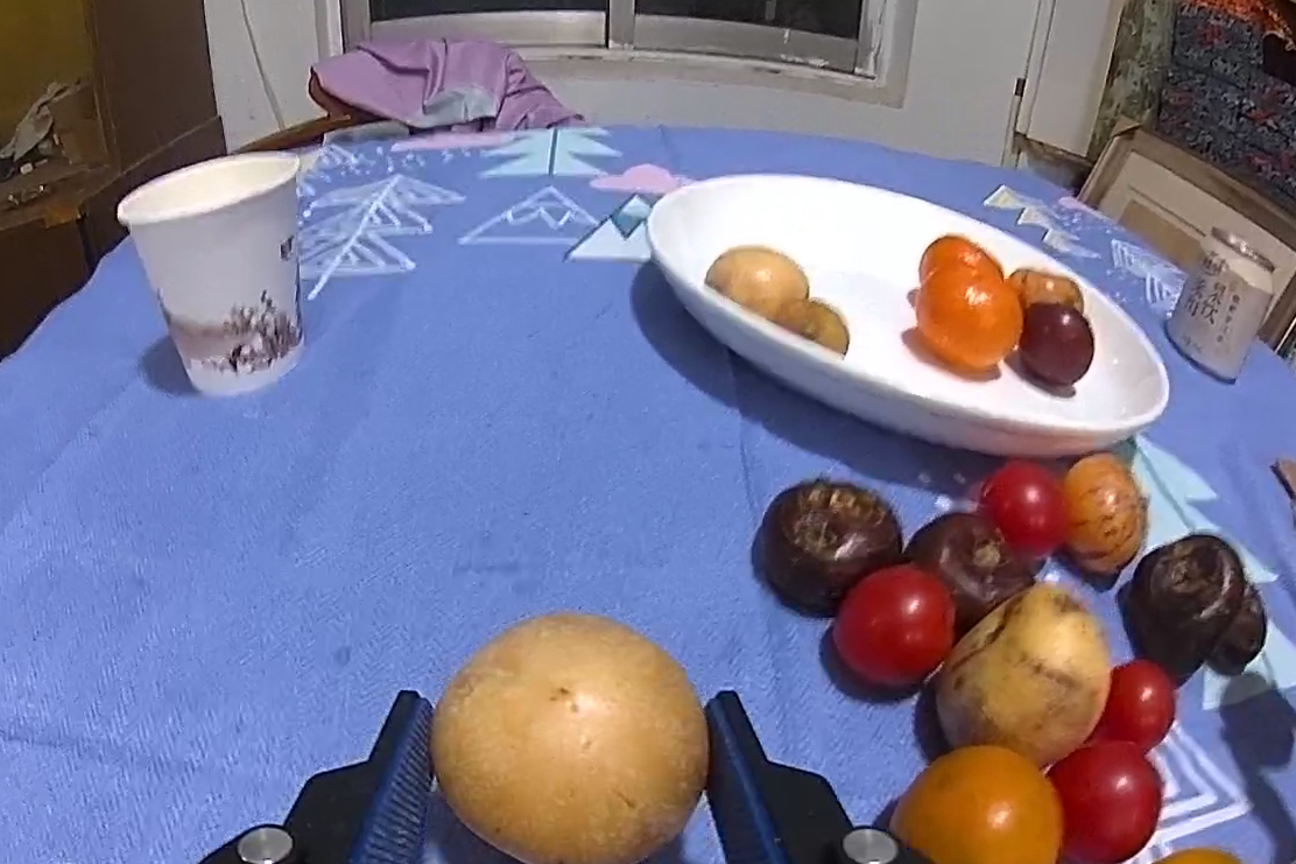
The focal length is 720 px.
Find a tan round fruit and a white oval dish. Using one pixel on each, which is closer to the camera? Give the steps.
Tan round fruit: pixel (572, 725), depth ≈ 10.4 cm
White oval dish: pixel (857, 241), depth ≈ 36.0 cm
Comparison: 10.4 < 36.0
Closer: tan round fruit
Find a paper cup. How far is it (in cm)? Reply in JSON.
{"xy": [216, 225], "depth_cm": 21.1}
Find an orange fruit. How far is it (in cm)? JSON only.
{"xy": [980, 810], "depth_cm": 11.2}
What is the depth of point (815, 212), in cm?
36.5
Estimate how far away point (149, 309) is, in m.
0.32
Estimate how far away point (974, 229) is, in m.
0.35
